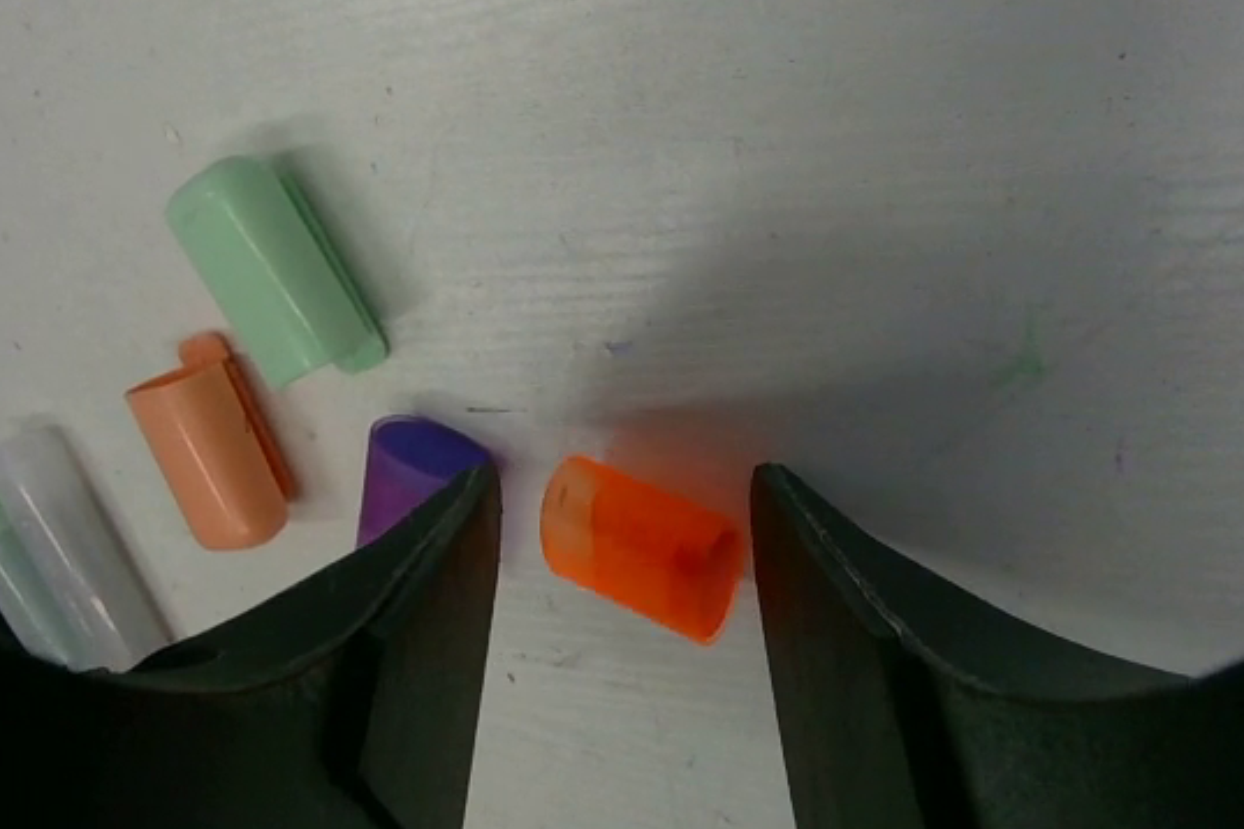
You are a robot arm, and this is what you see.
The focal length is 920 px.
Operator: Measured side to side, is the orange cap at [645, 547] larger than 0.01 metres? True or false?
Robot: True
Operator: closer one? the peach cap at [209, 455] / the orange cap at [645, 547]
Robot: The orange cap
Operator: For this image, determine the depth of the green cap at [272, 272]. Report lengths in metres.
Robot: 0.157 metres
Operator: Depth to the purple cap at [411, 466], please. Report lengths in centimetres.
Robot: 16.5 centimetres
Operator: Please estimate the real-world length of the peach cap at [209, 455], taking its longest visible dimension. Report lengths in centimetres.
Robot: 4.0 centimetres
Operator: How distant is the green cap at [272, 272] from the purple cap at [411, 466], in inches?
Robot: 1.7 inches
